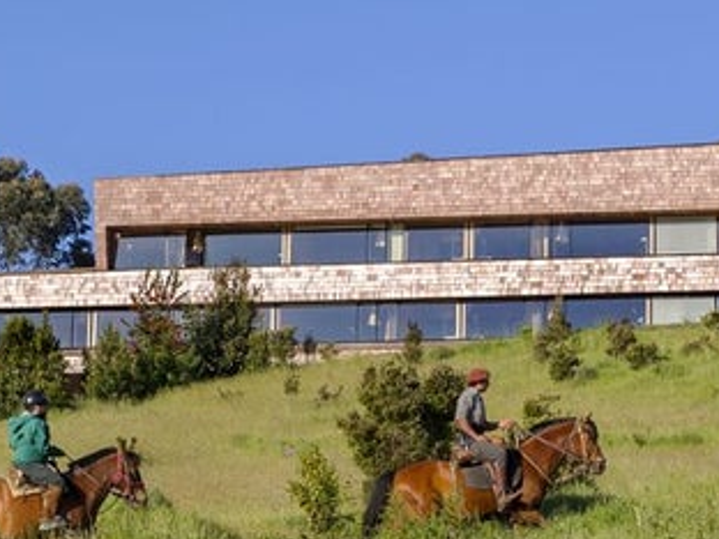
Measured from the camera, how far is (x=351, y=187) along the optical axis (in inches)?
2306

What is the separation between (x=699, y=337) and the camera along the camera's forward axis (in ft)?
155

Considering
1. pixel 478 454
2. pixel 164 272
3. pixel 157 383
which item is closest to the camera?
pixel 478 454

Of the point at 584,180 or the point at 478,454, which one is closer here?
the point at 478,454

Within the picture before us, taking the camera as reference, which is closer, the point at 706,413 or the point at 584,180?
the point at 706,413

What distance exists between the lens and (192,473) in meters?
33.0

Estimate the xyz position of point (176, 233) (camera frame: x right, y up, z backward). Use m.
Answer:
(-5.80, 1.13, -61.40)

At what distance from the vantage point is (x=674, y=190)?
55550 millimetres

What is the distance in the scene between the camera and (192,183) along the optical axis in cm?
6088

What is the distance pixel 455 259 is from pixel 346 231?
3.69m

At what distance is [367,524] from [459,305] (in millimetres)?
37012

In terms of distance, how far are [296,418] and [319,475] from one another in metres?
20.4

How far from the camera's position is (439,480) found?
20.2 meters

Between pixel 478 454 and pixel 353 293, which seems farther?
pixel 353 293

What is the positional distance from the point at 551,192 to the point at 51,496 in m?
37.9

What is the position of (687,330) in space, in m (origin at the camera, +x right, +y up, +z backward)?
(8.49, -1.57, -48.96)

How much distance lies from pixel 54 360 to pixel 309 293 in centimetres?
1005

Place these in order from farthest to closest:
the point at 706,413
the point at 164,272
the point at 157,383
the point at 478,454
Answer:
the point at 164,272 → the point at 157,383 → the point at 706,413 → the point at 478,454

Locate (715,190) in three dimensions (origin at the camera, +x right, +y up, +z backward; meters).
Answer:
(10.35, 2.32, -55.16)

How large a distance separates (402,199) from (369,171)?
4.45 ft

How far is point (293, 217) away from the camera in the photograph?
59.2 metres

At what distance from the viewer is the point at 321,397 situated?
4349 cm

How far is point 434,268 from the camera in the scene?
187 feet
